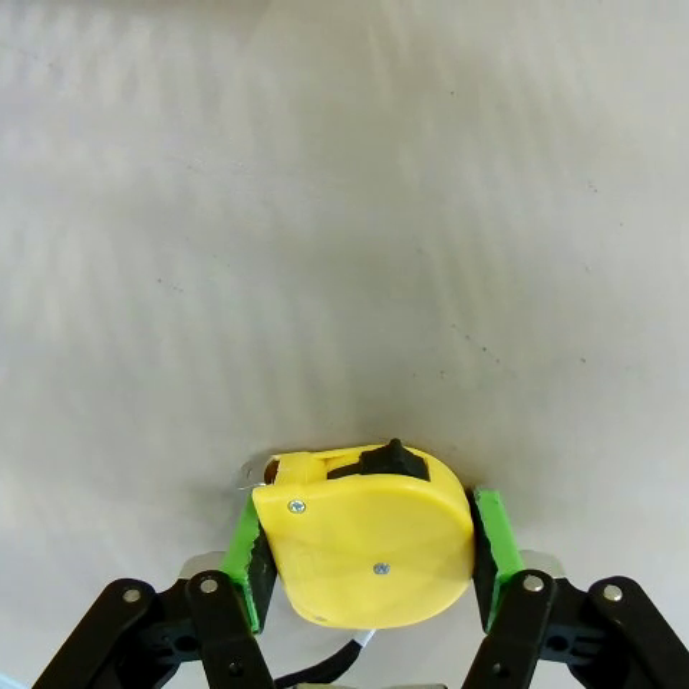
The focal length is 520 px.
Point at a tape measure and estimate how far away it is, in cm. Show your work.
Location: (356, 549)
Edges: (270, 549), (472, 523)
Apparent size = √((472 − 270)² + (549 − 523)²) = 204 px
Physical size ≈ 5.0 cm
Depth = focal length × physical size / apparent size = 520 × 5.0 / 204 = 12.7 cm
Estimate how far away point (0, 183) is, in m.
0.113
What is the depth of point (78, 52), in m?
0.102
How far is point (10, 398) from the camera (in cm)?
13.8
